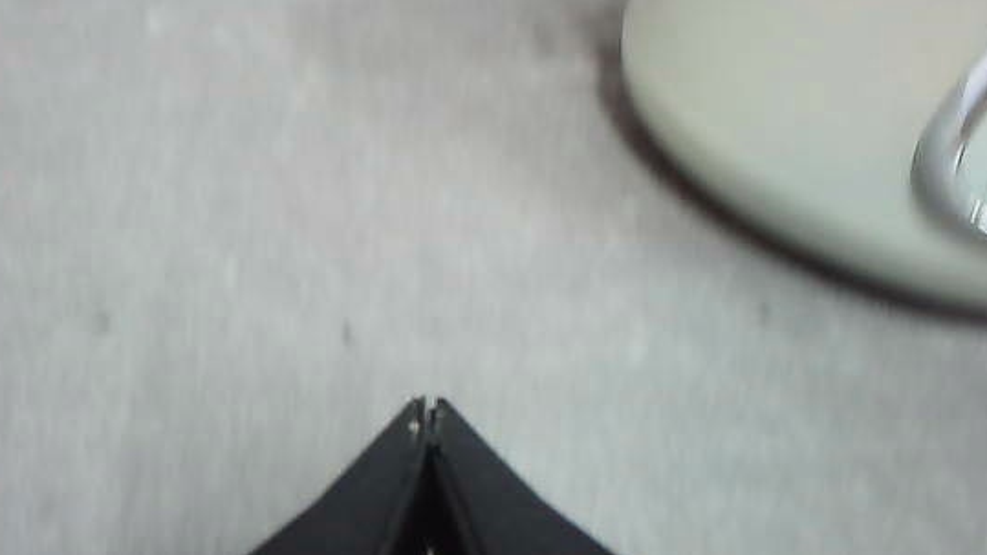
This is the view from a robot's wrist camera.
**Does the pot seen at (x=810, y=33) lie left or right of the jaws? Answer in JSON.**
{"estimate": "right"}

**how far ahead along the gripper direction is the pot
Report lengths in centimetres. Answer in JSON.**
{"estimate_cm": 15.8}

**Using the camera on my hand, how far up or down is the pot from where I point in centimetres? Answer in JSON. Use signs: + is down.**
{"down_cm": -4.6}

